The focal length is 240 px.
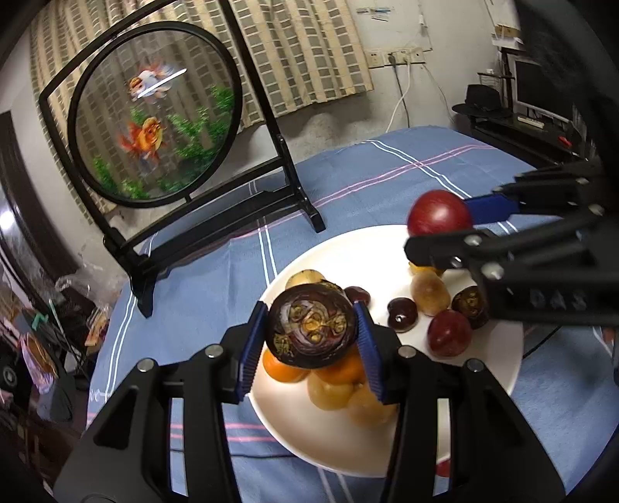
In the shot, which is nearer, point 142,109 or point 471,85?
point 142,109

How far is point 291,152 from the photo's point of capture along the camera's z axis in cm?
97.6

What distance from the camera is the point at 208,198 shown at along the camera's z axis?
1.145 ft

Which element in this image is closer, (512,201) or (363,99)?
(512,201)

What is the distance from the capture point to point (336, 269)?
26.9cm

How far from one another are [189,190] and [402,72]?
1.07 meters

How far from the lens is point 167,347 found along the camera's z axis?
262 mm

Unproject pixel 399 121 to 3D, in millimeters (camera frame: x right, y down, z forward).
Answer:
(417, -577, 944)

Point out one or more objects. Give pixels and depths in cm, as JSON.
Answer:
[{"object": "dark purple fruit", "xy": [311, 329], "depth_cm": 10.1}]

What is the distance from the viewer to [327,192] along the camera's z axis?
16.67 inches

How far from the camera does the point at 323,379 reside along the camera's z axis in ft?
0.47

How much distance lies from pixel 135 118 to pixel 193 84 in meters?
0.10

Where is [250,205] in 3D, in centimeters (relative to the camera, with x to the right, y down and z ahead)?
(-9.9, -6.7, 38.4)

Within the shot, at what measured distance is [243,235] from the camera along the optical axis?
41.0 cm

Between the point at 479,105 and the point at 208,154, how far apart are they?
3.826ft

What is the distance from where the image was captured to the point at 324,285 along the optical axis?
0.382ft

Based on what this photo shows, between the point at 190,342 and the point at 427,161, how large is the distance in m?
0.48

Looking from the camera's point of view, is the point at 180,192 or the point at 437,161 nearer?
the point at 180,192
